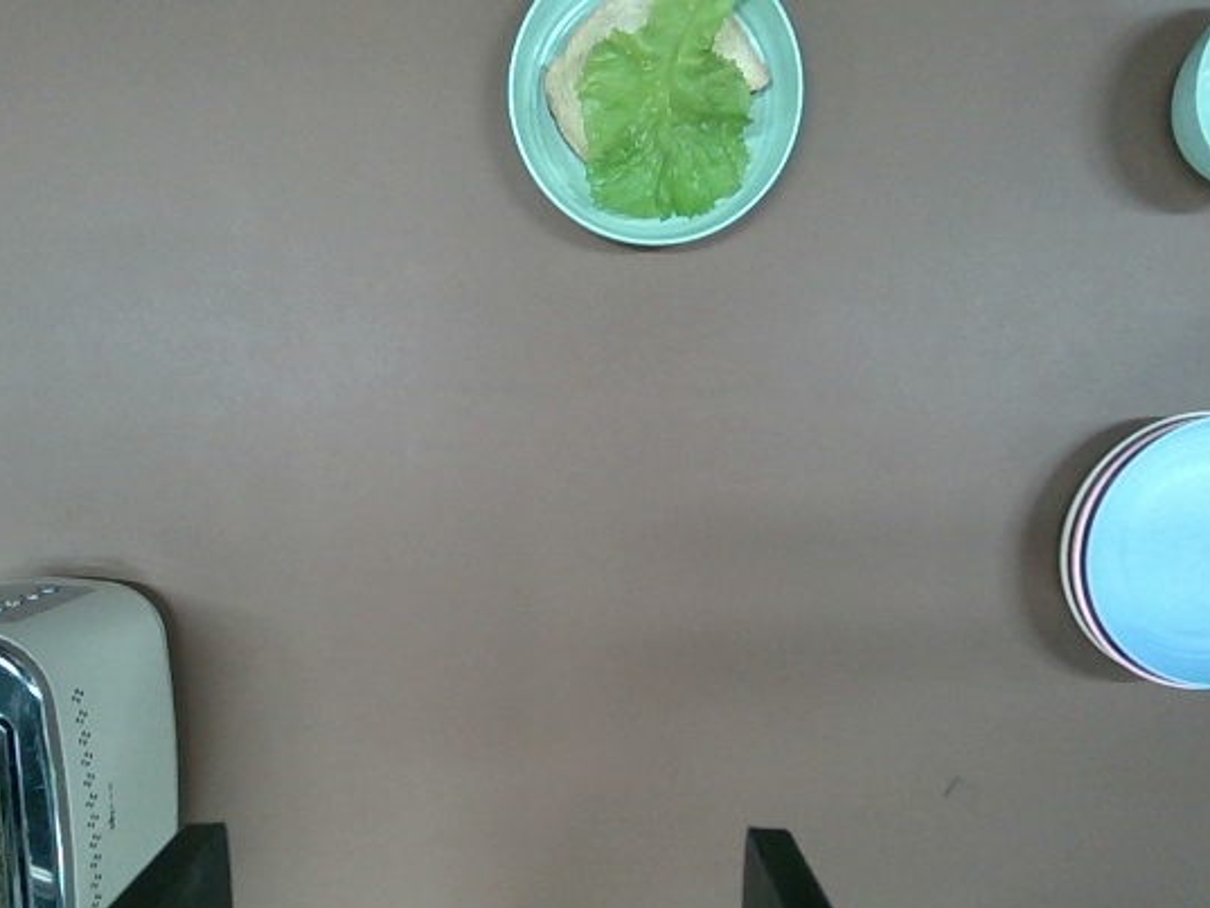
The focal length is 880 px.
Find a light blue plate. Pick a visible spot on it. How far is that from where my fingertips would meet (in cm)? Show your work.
Where the fingertips would meet: at (486, 880), depth ≈ 16.4 cm
Light blue plate: at (1172, 528), depth ≈ 63.3 cm
Forward = object depth - fingertip depth = 63.3 - 16.4 = 46.9 cm
Right of the fingertips ≈ 47.2 cm
Down from the fingertips ≈ -7.8 cm
Distance = sqrt(forward^2 + right^2 + down^2) = sqrt(46.9^2 + 47.2^2 + (-7.8)^2) = 67.0 cm
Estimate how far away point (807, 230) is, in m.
0.619
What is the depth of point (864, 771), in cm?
68.1
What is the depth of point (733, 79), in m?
0.568
